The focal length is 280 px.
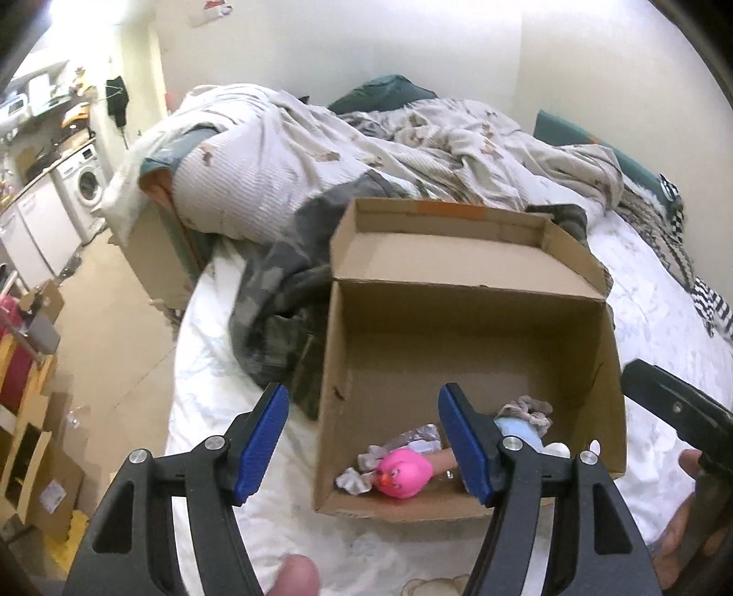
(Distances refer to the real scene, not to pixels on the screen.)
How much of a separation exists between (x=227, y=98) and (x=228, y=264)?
26.84 inches

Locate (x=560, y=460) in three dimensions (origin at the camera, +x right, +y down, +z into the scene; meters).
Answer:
(0.063, 0.047, 0.065)

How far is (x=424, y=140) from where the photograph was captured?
2.083 feet

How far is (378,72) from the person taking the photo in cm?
111.4

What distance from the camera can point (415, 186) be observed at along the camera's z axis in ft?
1.423

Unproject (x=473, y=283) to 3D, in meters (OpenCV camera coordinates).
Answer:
(0.094, -0.025, 0.227)

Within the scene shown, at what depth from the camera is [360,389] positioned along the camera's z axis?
0.960 ft

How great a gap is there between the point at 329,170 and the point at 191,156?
0.246m

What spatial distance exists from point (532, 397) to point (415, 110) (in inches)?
39.62

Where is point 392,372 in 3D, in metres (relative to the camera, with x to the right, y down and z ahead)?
(0.031, 0.066, 0.299)

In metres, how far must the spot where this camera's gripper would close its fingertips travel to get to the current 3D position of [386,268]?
0.144

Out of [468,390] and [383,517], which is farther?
[468,390]

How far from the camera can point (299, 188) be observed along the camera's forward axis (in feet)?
1.417

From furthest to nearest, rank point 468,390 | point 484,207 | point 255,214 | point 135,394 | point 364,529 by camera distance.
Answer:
point 135,394, point 255,214, point 484,207, point 468,390, point 364,529

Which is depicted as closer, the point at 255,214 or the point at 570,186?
the point at 255,214

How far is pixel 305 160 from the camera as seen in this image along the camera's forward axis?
0.466 metres

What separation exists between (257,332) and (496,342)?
0.279 m

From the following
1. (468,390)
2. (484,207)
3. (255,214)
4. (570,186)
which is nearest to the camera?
(468,390)

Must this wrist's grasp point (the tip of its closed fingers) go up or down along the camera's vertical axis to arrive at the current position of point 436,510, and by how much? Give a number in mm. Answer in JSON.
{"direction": "down", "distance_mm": 113}

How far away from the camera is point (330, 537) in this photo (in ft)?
0.664

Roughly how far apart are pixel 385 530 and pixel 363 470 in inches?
2.66

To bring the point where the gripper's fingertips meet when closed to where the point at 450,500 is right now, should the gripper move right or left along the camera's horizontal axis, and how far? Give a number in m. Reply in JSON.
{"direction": "right", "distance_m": 0.075}

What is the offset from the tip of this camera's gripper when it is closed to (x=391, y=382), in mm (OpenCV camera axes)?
(31, 40, 164)

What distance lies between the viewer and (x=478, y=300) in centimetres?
24.1

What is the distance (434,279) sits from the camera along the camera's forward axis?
0.232 metres

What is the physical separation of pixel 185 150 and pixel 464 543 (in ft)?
2.214

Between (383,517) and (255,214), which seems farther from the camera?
(255,214)
